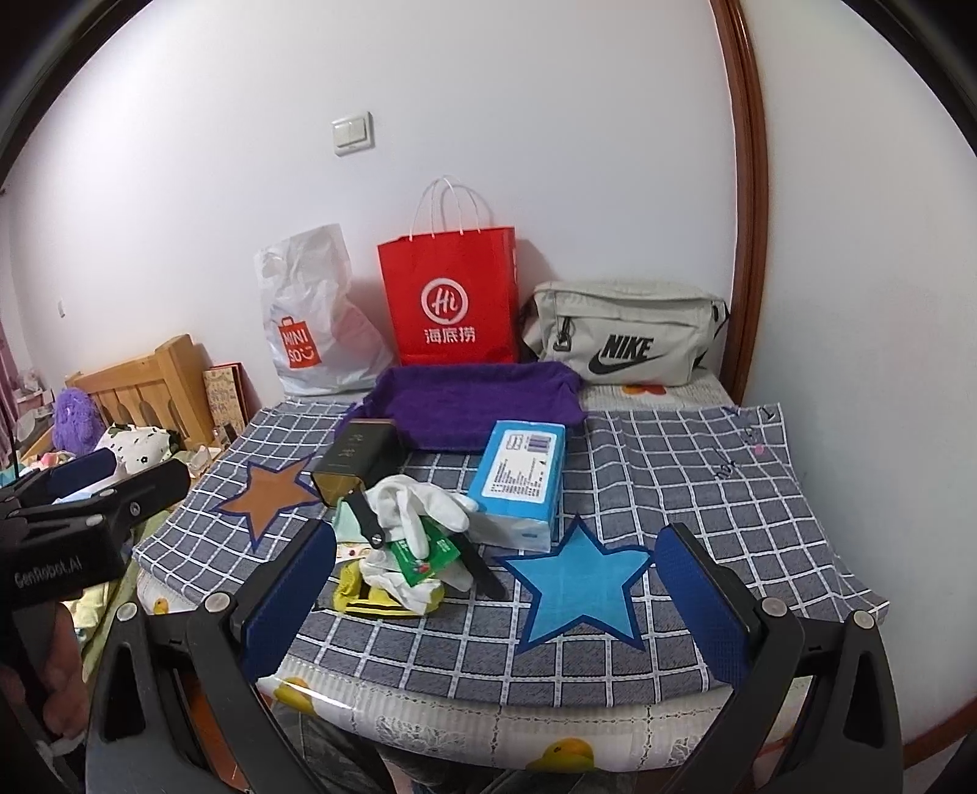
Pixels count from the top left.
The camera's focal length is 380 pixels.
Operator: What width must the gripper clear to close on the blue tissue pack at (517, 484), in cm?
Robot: Just about 9.5 centimetres.
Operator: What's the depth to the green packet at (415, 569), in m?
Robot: Estimated at 0.314 metres.
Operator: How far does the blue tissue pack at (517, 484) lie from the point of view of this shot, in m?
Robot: Around 0.386 metres.
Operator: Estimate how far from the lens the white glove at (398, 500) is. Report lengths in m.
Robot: Looks like 0.340 metres.
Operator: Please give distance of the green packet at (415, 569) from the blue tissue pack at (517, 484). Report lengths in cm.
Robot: Roughly 13.7 centimetres in a straight line.
